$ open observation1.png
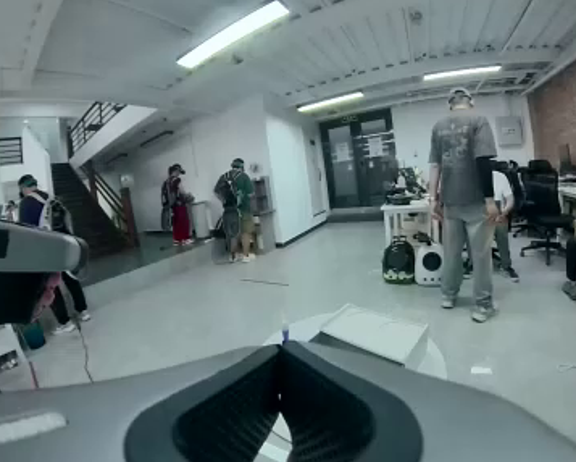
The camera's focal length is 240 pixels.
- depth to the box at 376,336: 0.6 m
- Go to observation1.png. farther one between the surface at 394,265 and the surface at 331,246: the surface at 331,246
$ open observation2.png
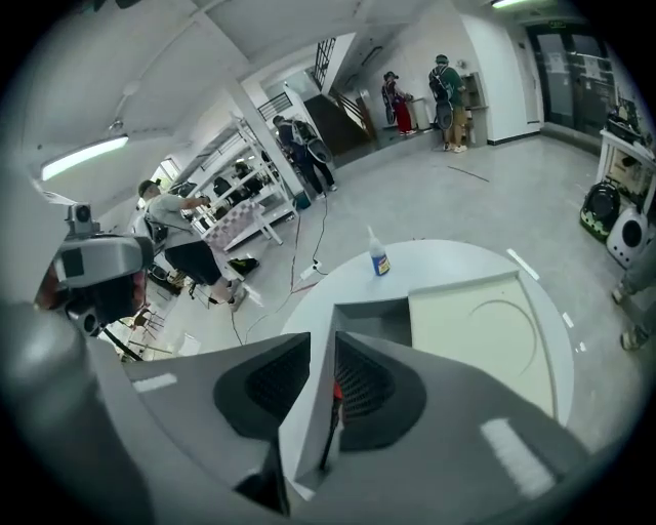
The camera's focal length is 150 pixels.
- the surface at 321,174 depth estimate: 2.9 m
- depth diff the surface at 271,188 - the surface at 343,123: -1.6 m
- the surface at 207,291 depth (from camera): 2.4 m
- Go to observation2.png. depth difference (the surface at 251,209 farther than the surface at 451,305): 1.6 m
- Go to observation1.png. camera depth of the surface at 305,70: 3.5 m
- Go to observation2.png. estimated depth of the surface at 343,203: 2.2 m
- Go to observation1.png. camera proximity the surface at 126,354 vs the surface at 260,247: the surface at 126,354
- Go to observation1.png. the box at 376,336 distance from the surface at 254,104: 4.5 m
